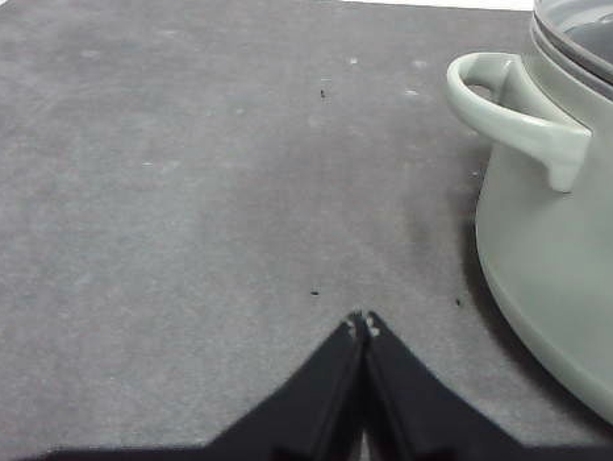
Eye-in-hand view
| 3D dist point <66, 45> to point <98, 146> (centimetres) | 20 |
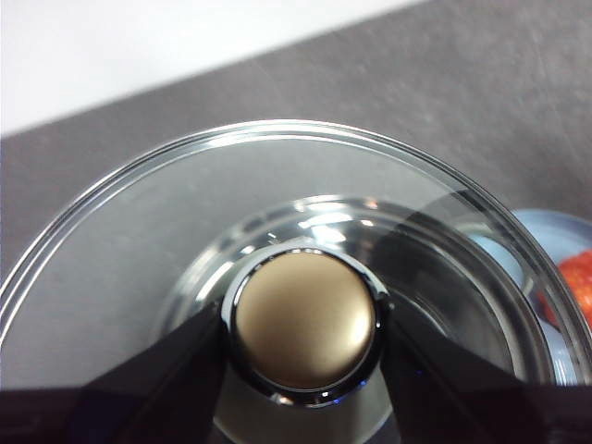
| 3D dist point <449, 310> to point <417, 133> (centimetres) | 44 |
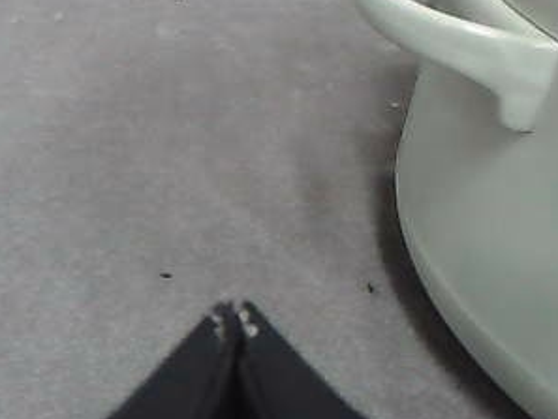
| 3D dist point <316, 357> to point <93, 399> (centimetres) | 7 |
